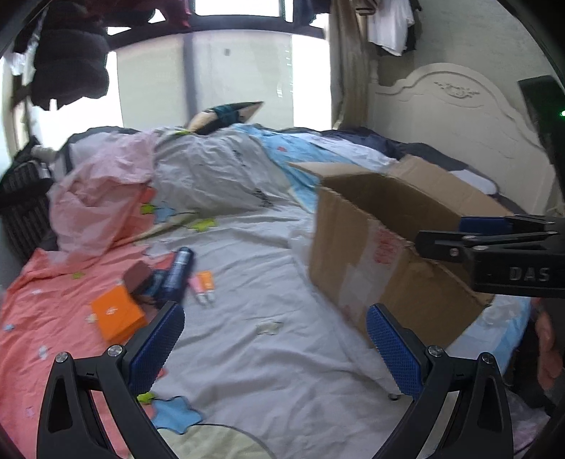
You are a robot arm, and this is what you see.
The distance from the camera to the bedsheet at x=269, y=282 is 35.0 cm.
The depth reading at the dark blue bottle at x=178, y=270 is 33.4 cm.
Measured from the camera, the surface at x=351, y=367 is 21.9 cm away.
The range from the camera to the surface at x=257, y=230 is 45.6 cm.
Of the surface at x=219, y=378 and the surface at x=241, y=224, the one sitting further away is the surface at x=241, y=224.
